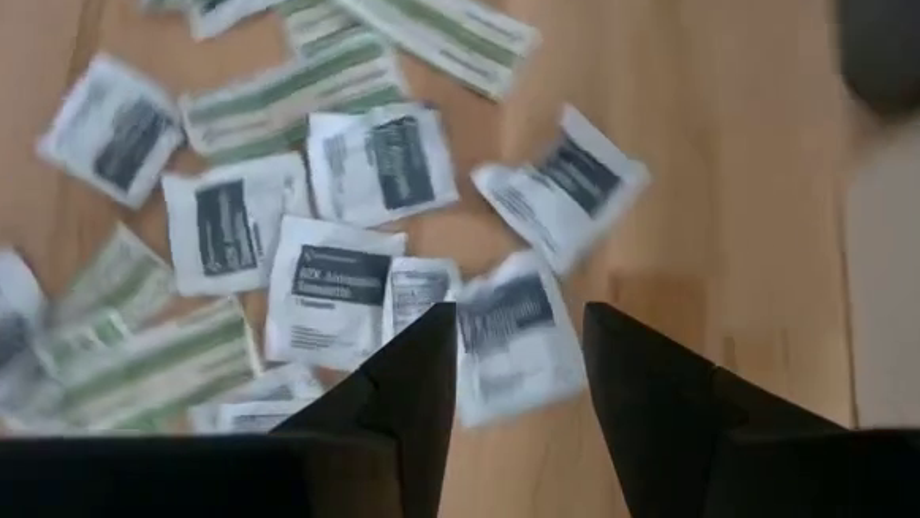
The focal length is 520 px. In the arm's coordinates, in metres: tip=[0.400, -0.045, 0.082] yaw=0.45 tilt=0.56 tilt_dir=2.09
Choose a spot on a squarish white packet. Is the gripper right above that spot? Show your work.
Squarish white packet: pixel (515, 333)
Going straight down, the gripper lands at: (517, 330)
Error right in the picture ≈ -0.001 m
Error up in the picture ≈ 0.000 m
Picture right, in the arm's axes = (cos(yaw), sin(yaw)) = (cos(0.45), sin(0.45)) = (0.900, 0.435)
Picture up, in the arm's axes = (-sin(yaw), cos(yaw)) = (-0.435, 0.900)
Move = error right × picture right + error up × picture up = -0.001 × (0.900, 0.435) + 0.000 × (-0.435, 0.900) = (-0.001, 0.000) m
Goal = tip + move = (0.400, -0.045) + (-0.001, 0.000) = (0.399, -0.045) m
Distance to move = √((-0.001)² + 0.000²) = 0.001 m
Lined up (within 0.02 m)? 0.001 < 0.02, so yes
